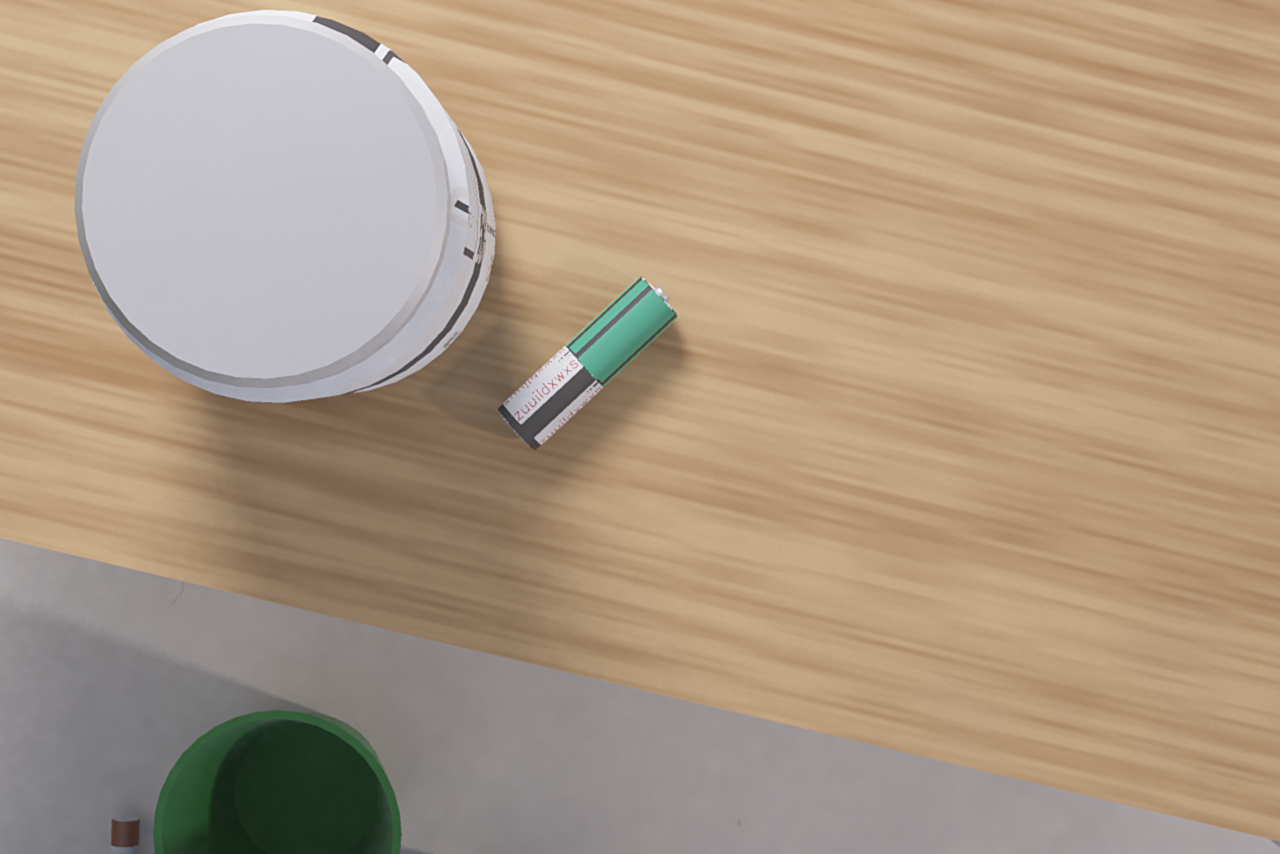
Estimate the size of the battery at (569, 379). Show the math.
True size ≈ 5.1 cm
Edge pixels: (515, 430), (663, 292)
Apparent size = √((663 - 515)² + (430 - 292)²) = 202 px
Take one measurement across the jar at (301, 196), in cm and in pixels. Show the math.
True size ≈ 8.0 cm
Edge pixels: (123, 331), (434, 98)
Apparent size = √((434 - 123)² + (331 - 98)²) = 389 px
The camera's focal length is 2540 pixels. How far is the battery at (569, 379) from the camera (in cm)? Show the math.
Distance = focal length · true size / apparent size = 2540 · 5.1 / 202 = 64.1 cm
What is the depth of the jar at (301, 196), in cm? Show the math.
Distance = focal length · true size / apparent size = 2540 · 8.0 / 389 = 52.2 cm
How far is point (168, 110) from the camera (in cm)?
51.0
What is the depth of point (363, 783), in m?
0.956
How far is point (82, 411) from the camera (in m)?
0.649
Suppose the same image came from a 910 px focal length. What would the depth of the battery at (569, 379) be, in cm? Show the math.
Distance = focal length · true size / apparent size = 910 · 5.1 / 202 = 23.0 cm
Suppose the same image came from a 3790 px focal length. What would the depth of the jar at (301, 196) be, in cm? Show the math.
Distance = focal length · true size / apparent size = 3790 · 8.0 / 389 = 77.9 cm
